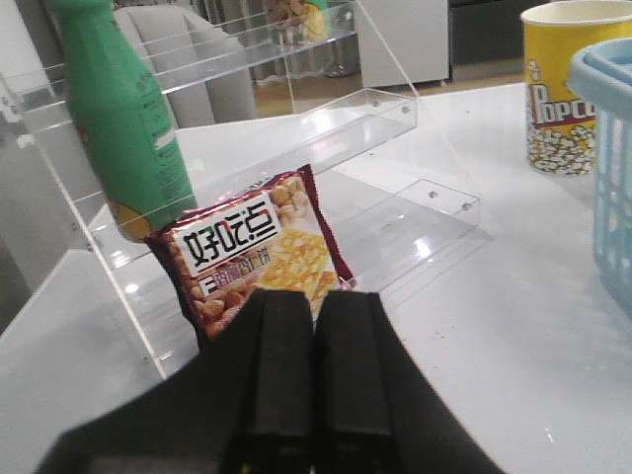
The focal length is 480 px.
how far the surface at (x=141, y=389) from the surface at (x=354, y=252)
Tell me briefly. Approximately 23.4 cm.
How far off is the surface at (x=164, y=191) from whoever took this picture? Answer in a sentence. It's 36.6 cm away.
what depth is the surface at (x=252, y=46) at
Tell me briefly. Close to 45.2 cm.
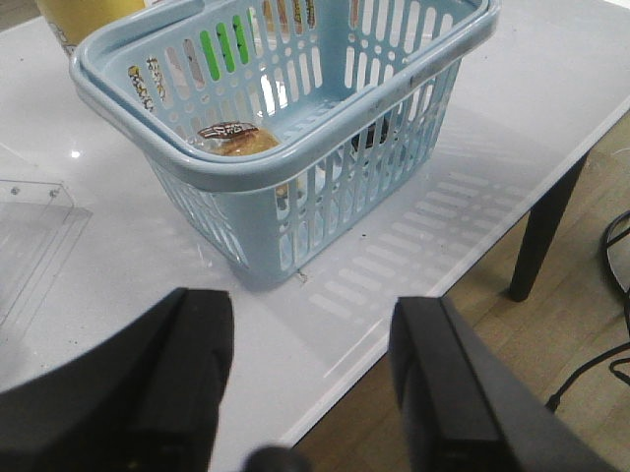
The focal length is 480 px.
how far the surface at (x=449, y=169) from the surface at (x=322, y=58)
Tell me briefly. Approximately 19.7 cm.
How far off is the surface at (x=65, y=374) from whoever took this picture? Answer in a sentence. It's 7.7 cm away.
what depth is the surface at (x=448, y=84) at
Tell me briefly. Close to 43.5 cm.
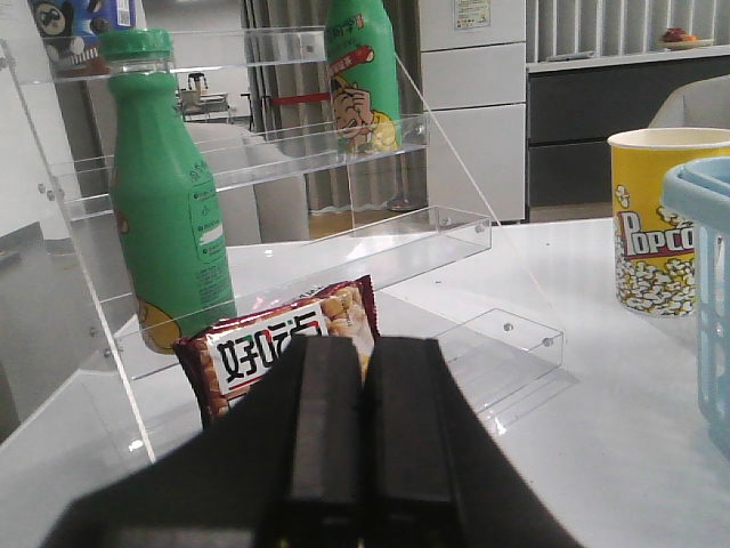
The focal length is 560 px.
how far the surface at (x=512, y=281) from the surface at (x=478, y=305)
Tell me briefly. Approximately 8.0 cm.
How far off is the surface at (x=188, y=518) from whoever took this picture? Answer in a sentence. It's 6.1 cm away.
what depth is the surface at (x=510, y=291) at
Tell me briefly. Close to 66.6 cm.
